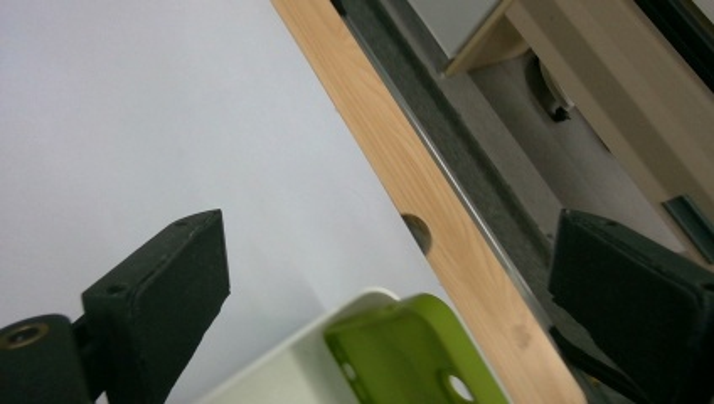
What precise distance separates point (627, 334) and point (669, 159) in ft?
4.186

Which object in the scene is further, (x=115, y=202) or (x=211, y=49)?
(x=211, y=49)

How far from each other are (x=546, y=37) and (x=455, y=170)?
0.514 meters

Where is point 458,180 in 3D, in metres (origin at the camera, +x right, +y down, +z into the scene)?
(0.367, -0.073, 1.309)

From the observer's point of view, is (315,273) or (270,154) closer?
(315,273)

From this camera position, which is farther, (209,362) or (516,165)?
(516,165)

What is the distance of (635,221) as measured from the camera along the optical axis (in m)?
1.612

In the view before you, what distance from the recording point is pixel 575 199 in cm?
151.1

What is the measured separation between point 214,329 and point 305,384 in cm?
7.5

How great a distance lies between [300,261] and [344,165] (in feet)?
0.343

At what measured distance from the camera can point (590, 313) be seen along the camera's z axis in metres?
0.086

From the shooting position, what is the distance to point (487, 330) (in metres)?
0.354

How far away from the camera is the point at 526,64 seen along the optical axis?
1811mm

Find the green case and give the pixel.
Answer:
(404, 354)

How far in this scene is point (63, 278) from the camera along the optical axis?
0.752ft

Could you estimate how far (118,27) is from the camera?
12.49 inches

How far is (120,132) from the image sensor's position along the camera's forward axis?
11.05 inches

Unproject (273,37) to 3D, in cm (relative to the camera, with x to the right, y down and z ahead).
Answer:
(-8.7, -17.2, 38.2)
